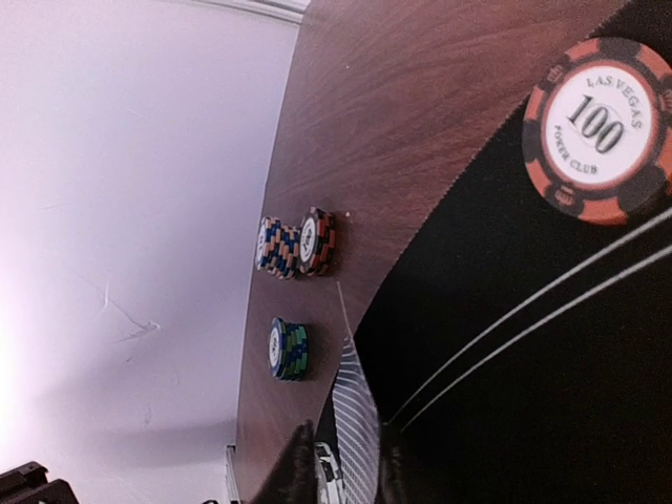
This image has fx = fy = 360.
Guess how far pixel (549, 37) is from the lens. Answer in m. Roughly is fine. 0.07 metres.
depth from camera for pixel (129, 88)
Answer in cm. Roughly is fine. It's 41 centimetres away.
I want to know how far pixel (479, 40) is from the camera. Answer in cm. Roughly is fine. Estimated at 10 centimetres.
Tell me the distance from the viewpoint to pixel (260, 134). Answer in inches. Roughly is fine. Its depth is about 19 inches.
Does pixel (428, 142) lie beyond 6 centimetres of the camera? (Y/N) Y
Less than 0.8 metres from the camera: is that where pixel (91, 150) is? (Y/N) Y
